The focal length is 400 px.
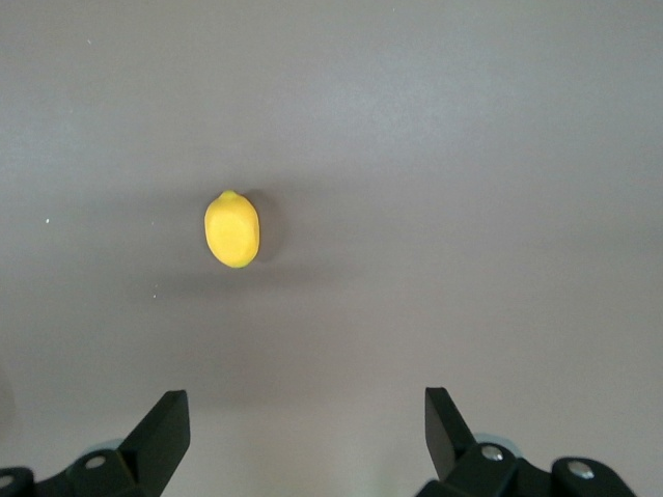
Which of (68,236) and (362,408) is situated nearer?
(68,236)

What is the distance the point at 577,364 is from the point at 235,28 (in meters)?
0.62

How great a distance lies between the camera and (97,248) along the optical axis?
51.5 centimetres

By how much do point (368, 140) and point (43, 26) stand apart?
15.30 inches

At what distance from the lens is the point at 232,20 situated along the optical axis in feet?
1.47

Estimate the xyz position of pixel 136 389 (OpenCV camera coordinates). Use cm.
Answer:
(-27.7, 20.0, 56.6)

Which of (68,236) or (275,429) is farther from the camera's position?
(275,429)

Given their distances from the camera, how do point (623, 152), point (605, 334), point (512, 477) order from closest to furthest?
1. point (512, 477)
2. point (623, 152)
3. point (605, 334)

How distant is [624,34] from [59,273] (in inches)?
29.28

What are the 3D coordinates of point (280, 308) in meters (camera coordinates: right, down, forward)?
(-0.068, 0.080, 0.535)

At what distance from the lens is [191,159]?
0.49 m

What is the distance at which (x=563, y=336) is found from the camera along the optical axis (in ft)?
1.79

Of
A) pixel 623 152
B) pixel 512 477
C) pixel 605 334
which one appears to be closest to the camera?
pixel 512 477

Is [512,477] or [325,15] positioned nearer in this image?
[512,477]

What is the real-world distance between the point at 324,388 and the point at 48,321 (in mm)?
387

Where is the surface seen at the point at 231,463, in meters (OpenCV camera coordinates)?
(-0.149, 0.322, 0.598)

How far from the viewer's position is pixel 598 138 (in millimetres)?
478

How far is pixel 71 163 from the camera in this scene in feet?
1.60

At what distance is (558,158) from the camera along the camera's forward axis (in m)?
0.48

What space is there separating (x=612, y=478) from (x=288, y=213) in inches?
17.24

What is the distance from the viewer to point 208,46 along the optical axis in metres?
0.45

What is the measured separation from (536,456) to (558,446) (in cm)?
3.5

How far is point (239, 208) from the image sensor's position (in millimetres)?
455
